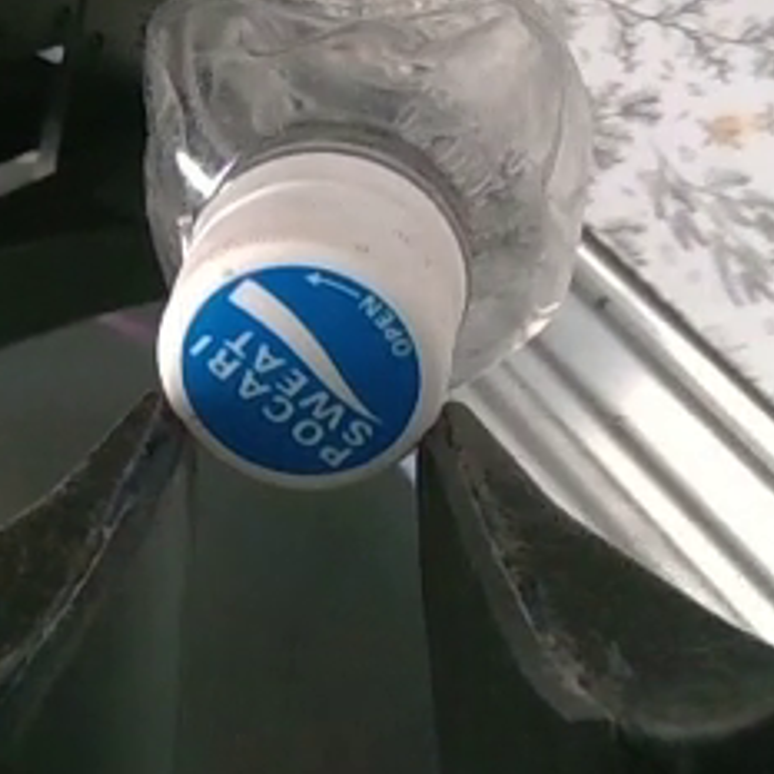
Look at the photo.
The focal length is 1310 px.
Compare the true physical dimensions of the blue-capped bottle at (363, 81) and the white cap at (320, 290). Which is smaller? white cap
Looking from the blue-capped bottle in the image, is the white cap at (320, 290) up or down? down
